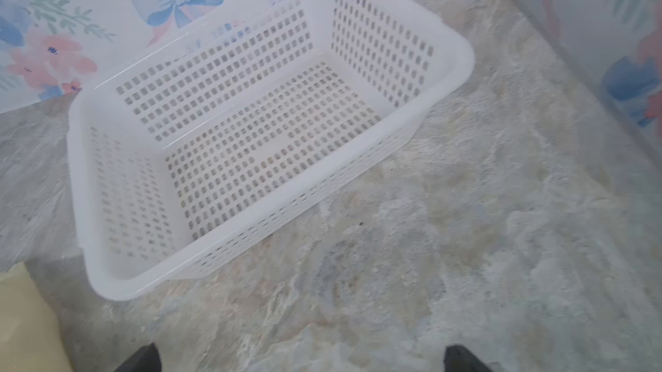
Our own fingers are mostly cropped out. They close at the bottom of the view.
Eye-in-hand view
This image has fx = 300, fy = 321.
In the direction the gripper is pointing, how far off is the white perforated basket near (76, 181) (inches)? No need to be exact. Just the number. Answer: 7
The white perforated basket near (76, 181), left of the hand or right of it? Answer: left
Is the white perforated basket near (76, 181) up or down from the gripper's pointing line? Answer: down
